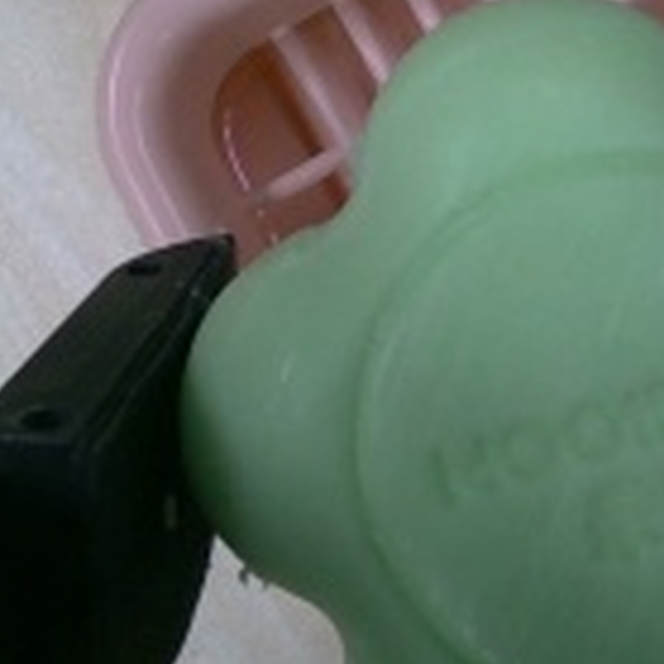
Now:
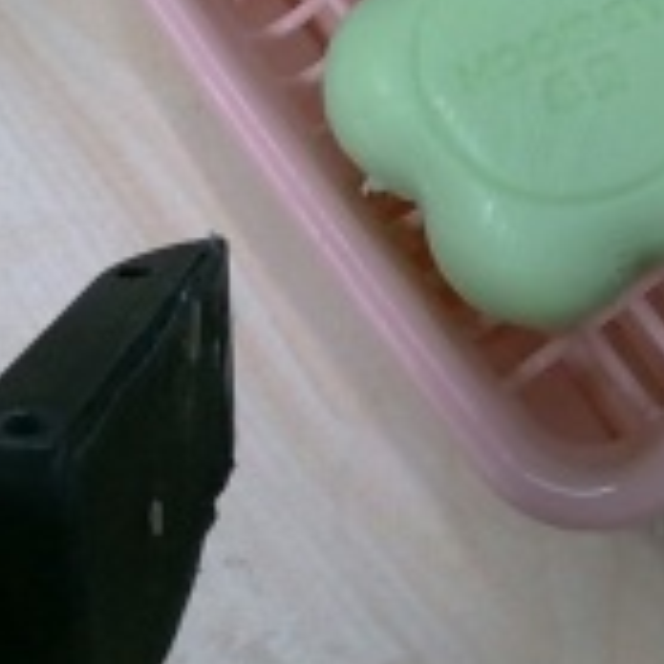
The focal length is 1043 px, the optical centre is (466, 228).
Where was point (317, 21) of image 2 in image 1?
[335, 179]
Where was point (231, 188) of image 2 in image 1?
hidden
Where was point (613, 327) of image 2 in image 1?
hidden
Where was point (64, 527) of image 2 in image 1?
on the gripper
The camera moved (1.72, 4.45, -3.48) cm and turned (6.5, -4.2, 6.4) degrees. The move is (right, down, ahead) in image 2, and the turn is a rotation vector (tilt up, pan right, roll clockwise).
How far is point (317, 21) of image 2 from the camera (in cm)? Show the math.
Match in image 1: (335, 179)
Lens distortion: small
Without the rotation = (335, 179) rotated by (-6.5, 4.2, -6.4) degrees = (414, 308)
Parallax in y = 308 - 21 = 287 px
Pixels from centre = 308 - 228 = 80 px
Depth = (focal length · move down - pixels from centre · move ahead) / parallax = (1043 · 4.45 - 80 · (-3.48)) / 287 = (4641.35 - (-278.4)) / 287 = 4919.75 / 287 = 17.1 cm
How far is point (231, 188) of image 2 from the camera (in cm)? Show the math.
Match in image 1: hidden, so can't triangulate
Depth by eye ≈ 18.4 cm
